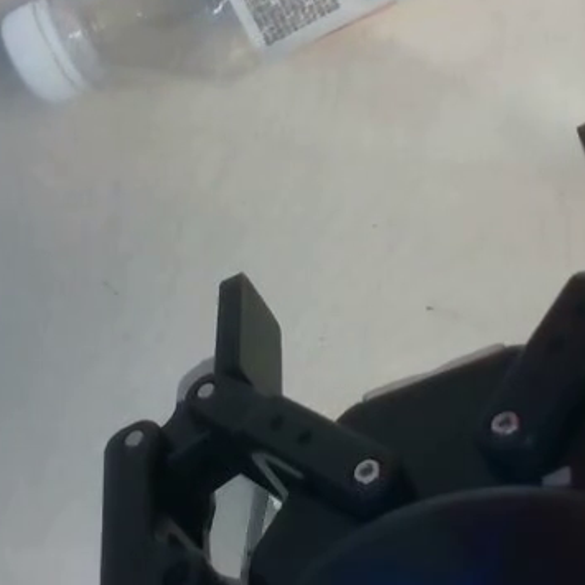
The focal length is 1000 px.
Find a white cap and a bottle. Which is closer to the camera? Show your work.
White cap: at (40, 58), depth ~ 32.0 cm
Bottle: at (198, 14), depth ~ 36.4 cm
Comparison: 32.0 < 36.4
Closer: white cap
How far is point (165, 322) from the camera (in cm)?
45.8
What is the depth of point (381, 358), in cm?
49.8
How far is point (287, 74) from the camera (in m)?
0.387
